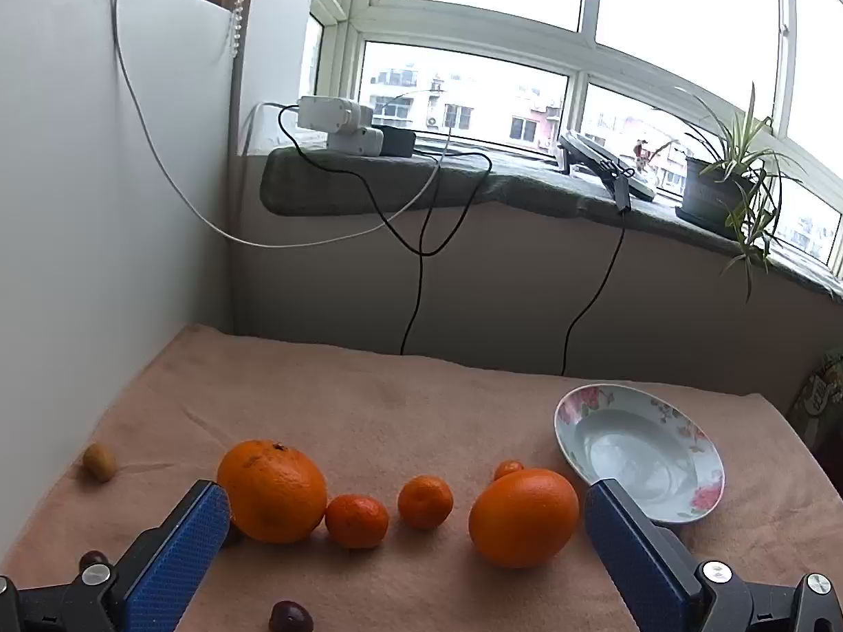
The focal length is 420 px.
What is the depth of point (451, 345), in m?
0.612
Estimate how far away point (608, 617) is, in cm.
22.0
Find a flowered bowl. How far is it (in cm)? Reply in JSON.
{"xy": [616, 432], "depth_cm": 38.3}
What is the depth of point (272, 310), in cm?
60.3
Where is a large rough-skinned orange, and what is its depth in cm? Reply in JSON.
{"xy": [276, 491], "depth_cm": 23.1}
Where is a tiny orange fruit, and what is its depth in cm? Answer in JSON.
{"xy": [425, 500], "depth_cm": 27.2}
